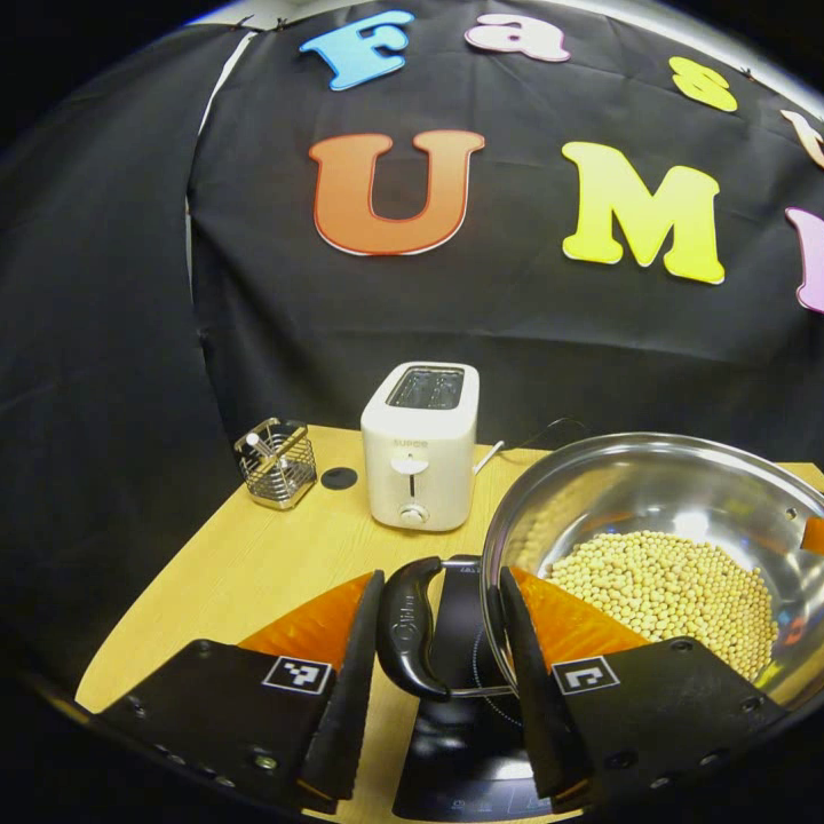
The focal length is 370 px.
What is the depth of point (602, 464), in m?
0.24
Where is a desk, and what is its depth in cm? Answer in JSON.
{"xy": [261, 562], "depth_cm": 32.1}
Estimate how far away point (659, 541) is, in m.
0.23
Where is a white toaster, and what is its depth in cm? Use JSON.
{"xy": [418, 444], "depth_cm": 34.6}
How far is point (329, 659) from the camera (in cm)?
7.6
